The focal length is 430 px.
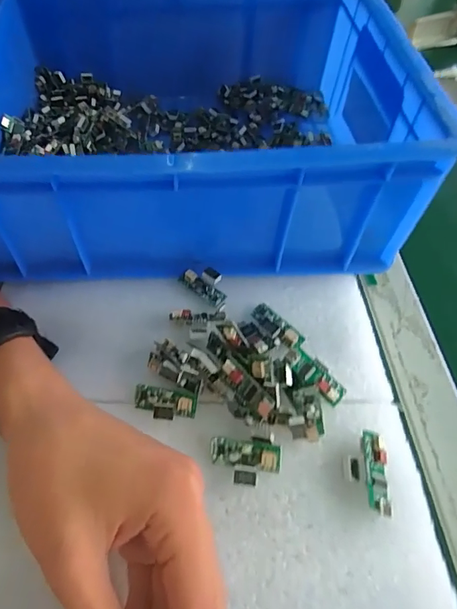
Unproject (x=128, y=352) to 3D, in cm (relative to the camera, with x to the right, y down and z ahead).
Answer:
(-7.1, 3.0, 30.0)

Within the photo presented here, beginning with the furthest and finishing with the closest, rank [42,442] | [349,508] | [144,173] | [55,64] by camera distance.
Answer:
[55,64], [349,508], [144,173], [42,442]

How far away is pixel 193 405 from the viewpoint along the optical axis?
281mm

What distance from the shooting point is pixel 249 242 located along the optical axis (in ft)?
1.065

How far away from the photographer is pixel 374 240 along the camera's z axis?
33.1 cm

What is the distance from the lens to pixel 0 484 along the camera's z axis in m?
0.258

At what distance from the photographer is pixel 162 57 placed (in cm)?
40.9

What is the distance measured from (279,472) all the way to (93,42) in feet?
1.362

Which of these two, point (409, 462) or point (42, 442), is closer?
point (42, 442)

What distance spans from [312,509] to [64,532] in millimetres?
135

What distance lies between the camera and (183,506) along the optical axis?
0.193 meters

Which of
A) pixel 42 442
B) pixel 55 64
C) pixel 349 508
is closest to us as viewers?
pixel 42 442

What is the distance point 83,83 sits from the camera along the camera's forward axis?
16.03 inches

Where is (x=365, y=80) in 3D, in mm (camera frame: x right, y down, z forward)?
(120, -201, 368)

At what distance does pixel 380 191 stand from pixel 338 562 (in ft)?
0.675

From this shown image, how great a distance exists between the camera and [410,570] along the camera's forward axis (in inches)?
10.02

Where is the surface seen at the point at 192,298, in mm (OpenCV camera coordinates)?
(-29, -8, 320)

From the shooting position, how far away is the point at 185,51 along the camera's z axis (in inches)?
16.02

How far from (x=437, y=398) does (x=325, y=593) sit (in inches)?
6.08

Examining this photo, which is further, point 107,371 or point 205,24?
point 205,24

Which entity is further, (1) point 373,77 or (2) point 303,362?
(1) point 373,77

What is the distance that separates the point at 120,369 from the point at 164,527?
0.123m

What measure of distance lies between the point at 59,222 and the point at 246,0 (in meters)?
0.283
